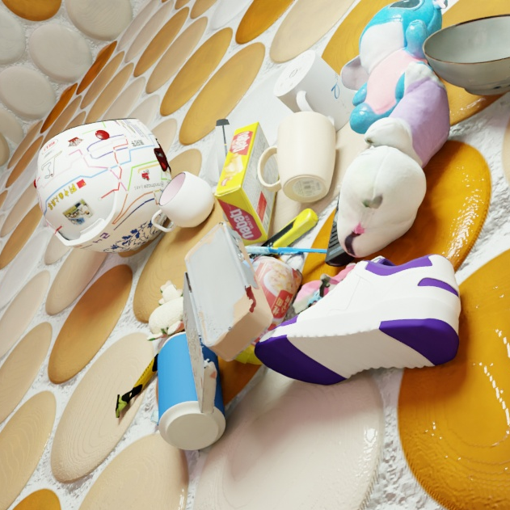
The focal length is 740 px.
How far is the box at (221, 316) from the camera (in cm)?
85.6
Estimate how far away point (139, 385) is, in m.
1.091
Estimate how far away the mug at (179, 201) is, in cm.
128.9
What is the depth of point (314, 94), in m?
1.039
